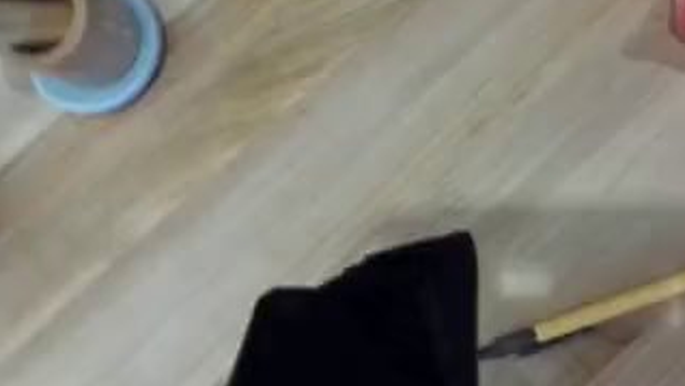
1. Guess how far the spot at column 500, row 67 is from the lens. Round it.
About 17 inches.
2. I'd like the distance from the camera to the spot at column 442, row 227. Round it.
About 17 inches.
3. I'm trying to figure out if the spot at column 589, row 182 or the spot at column 26, row 270 is closer to the camera. Which?
The spot at column 589, row 182.
4. camera to the spot at column 593, row 376 distance pls
Round it.
About 16 inches.
5. depth of the spot at column 207, row 59
Round it.
About 19 inches.
